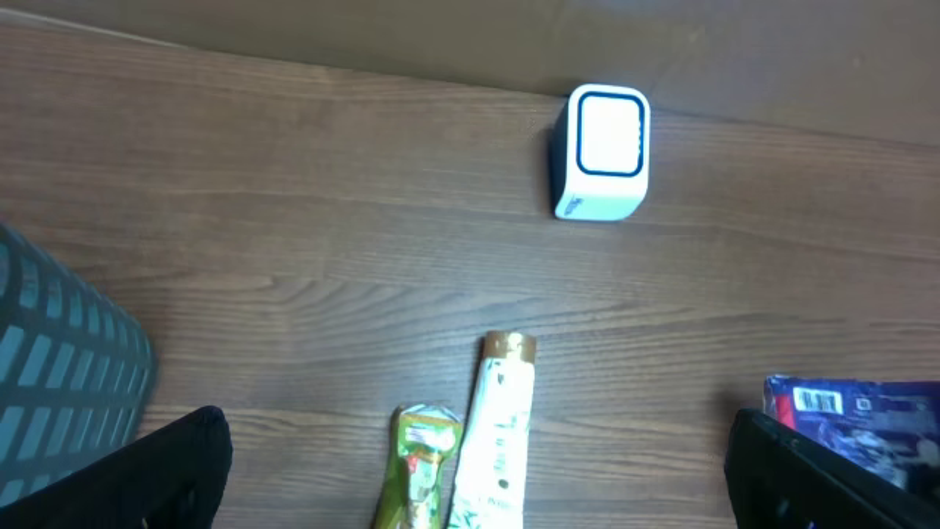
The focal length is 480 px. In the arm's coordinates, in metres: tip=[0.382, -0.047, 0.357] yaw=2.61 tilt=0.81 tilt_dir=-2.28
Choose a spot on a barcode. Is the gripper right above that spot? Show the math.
Barcode: pixel (820, 401)
Spot straight below the gripper: (398, 433)
Error right in the image ≈ 0.358 m
Error up in the image ≈ 0.028 m
Image right, in the arm's axes = (cos(yaw), sin(yaw)) = (cos(2.61), sin(2.61)) = (-0.862, 0.507)
Image up, in the arm's axes = (-sin(yaw), cos(yaw)) = (-0.507, -0.862)
Move = error right × image right + error up × image up = 0.358 × (-0.862, 0.507) + 0.028 × (-0.507, -0.862) = (-0.323, 0.157) m
Goal = tip + move = (0.382, -0.047) + (-0.323, 0.157) = (0.059, 0.110) m
Length of the move = √((-0.323)² + 0.157²) = 0.359 m
Lined up (within 0.02 m)? 0.359 ≥ 0.02, so no
